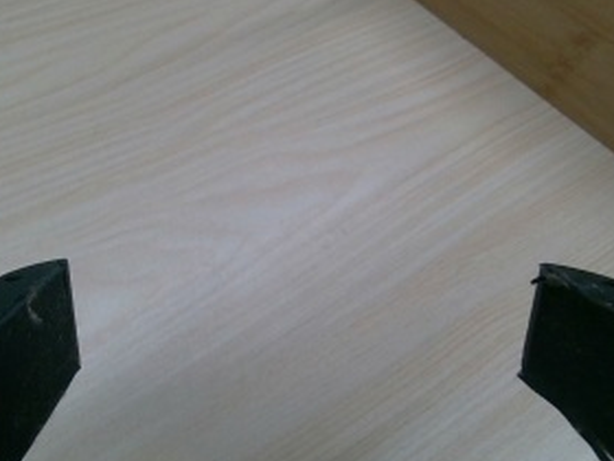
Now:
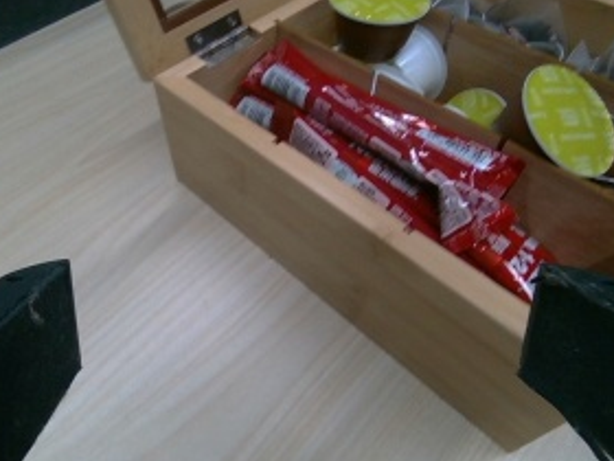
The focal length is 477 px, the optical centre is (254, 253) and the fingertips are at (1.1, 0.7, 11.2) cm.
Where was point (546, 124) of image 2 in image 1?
out of view
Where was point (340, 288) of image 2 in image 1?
[555, 46]
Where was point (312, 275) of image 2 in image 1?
[516, 44]
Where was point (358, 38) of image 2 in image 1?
out of view
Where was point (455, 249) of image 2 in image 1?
out of view
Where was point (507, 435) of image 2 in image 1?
out of view
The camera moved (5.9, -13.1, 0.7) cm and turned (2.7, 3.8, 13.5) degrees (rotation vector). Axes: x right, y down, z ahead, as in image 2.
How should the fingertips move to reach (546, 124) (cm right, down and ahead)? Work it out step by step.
In image 1: out of view, so can't triangulate
Estimated depth: about 19.5 cm
Right of the camera: about 12.1 cm
Down from the camera: about -5.3 cm
From the fingertips = (right, down, depth) - fingertips = (12.1, -5.3, 19.5) - (1.1, 0.7, 11.2) = (11.0, -6.0, 8.3) cm
If I closed now, would that point be between the fingertips? no
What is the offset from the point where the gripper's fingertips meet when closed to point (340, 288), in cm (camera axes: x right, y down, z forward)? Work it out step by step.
In image 1: (555, 46)
Lens distortion: small
Without the rotation = (555, 46) rotated by (-2.7, -3.8, -13.5) degrees = (457, 22)
Parallax in y = 22 - 288 = -266 px
Pixels from centre = 22 - 253 = -231 px
Depth = (focal length * move down - pixels from centre * move ahead) / parallax = (477 * (-13.1) - (-231) * 0.7) / (-266) = (-6248.7 - (-161.7)) / (-266) = -6087 / (-266) = 22.9 cm
Right of the camera = (x - centre x) * depth / focal length = (340 - 254) * 22.9 / 477 = 4.1 cm
Down from the camera = (y - centre y) * depth / focal length = (288 - 253) * 22.9 / 477 = 1.7 cm
From the fingertips = (right, down, depth) - fingertips = (4.1, 1.7, 22.9) - (1.1, 0.7, 11.2) = (3.0, 1.0, 11.7) cm
If I closed now, would that point be between the fingertips? no
